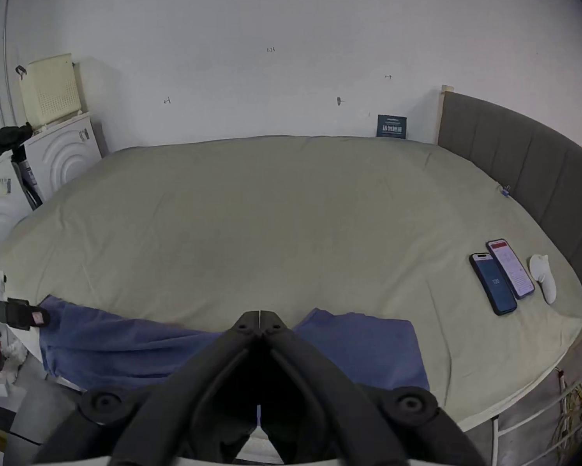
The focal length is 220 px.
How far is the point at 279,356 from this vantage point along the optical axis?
0.075m

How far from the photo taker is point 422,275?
0.357m

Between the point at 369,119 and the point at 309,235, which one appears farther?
the point at 369,119

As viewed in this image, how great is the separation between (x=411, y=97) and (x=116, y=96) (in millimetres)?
1804

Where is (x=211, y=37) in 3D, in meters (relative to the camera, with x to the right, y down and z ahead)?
(-0.374, -1.000, 0.783)

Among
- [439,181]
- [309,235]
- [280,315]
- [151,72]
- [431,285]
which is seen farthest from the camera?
[151,72]

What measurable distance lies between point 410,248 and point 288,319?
278 mm

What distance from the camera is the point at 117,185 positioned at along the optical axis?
25.90 inches

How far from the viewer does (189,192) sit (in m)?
0.586

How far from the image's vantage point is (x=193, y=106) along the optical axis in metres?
1.022

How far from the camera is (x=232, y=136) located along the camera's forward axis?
1.137 metres

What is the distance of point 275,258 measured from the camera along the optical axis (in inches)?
15.58

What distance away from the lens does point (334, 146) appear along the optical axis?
0.904 meters

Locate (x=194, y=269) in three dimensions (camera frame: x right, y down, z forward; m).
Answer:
(-0.170, 0.068, 0.367)

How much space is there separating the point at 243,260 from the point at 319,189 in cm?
30.6

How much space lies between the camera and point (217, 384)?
57 millimetres

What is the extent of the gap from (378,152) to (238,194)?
62.6 centimetres

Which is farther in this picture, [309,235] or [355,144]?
[355,144]

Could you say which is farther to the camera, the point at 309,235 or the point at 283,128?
the point at 283,128

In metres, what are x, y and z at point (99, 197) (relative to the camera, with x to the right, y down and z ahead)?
(-0.691, -0.118, 0.591)

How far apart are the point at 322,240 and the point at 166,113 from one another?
1230 mm

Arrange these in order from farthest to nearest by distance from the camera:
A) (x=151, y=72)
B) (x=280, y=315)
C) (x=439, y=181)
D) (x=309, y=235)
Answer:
(x=151, y=72)
(x=439, y=181)
(x=309, y=235)
(x=280, y=315)

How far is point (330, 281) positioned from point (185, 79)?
1.253 m
